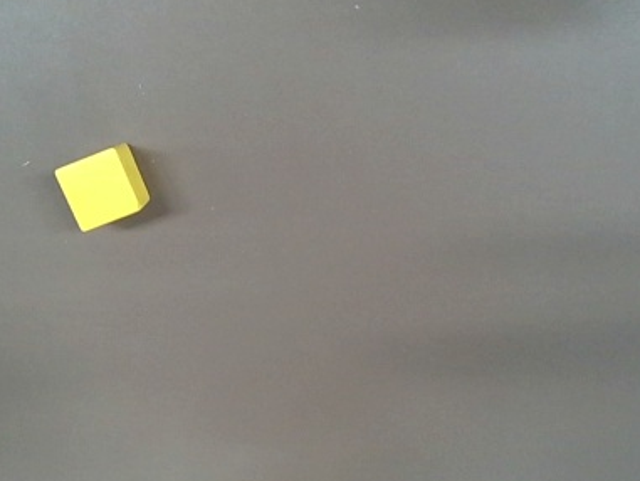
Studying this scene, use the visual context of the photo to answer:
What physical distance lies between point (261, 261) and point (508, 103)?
0.228 meters

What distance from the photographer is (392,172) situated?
52.8 cm

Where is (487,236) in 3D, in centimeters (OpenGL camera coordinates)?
(13.5, 0.2, -54.5)

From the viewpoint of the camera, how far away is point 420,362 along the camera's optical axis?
1.863 ft

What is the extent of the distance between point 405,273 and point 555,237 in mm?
123

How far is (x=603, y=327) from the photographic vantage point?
0.570m

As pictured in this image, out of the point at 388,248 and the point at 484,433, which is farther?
the point at 484,433

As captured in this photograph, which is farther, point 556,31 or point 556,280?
point 556,280

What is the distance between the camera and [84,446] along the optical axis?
56.8cm

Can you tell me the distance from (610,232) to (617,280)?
42mm

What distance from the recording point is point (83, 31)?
489 millimetres

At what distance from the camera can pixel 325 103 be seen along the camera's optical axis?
1.683 feet

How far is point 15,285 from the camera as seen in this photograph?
0.530m

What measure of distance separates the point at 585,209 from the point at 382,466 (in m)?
0.282

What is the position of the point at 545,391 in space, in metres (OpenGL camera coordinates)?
(0.197, -0.133, -0.581)

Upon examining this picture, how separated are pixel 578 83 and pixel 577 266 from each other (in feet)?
0.477

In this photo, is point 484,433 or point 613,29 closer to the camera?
point 613,29

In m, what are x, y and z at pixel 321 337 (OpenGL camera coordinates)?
(0.001, -0.083, -0.557)

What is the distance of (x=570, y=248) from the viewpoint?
552 millimetres

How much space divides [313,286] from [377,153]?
0.392 ft

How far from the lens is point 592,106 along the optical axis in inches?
20.73
